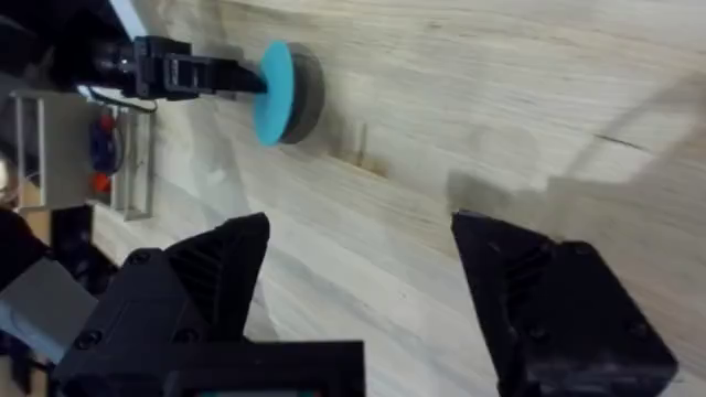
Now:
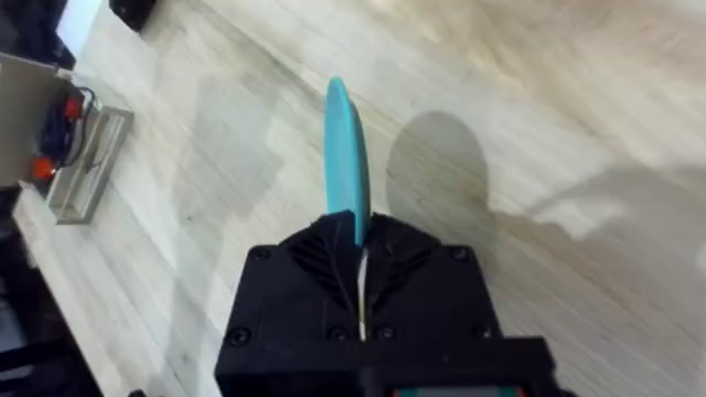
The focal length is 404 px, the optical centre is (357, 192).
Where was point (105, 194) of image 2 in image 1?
[155, 186]
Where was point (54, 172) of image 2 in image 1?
[110, 179]
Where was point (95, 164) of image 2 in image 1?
[139, 164]
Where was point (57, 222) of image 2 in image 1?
[125, 219]
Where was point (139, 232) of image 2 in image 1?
[190, 201]
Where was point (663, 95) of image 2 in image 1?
out of view
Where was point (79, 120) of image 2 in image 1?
[115, 128]
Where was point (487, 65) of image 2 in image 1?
out of view
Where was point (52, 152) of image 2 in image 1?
[103, 165]
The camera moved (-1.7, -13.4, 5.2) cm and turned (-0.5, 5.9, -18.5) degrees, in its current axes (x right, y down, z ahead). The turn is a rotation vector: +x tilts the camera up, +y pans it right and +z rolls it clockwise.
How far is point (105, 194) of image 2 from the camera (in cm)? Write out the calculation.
In image 1: (155, 186)
Lens distortion: small
With the camera's turn undone = (155, 186) rotated by (0.5, -5.9, 18.5) degrees = (114, 108)
Parallax in y = 108 - 194 = -86 px
Pixels from centre = 108 - 192 = -84 px
Depth = (focal length * move down - pixels from centre * move ahead) / parallax = (404 * (-13.4) - (-84) * 5.2) / (-86) = (-5413.6 - (-436.8)) / (-86) = -4976.8 / (-86) = 57.9 cm
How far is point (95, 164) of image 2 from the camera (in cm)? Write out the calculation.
In image 1: (139, 164)
Lens distortion: small
With the camera's turn undone = (139, 164) rotated by (0.5, -5.9, 18.5) degrees = (105, 80)
Parallax in y = 80 - 164 = -84 px
Pixels from centre = 80 - 192 = -112 px
Depth = (focal length * move down - pixels from centre * move ahead) / parallax = (404 * (-13.4) - (-112) * 5.2) / (-84) = (-5413.6 - (-582.4)) / (-84) = -4831.2 / (-84) = 57.5 cm
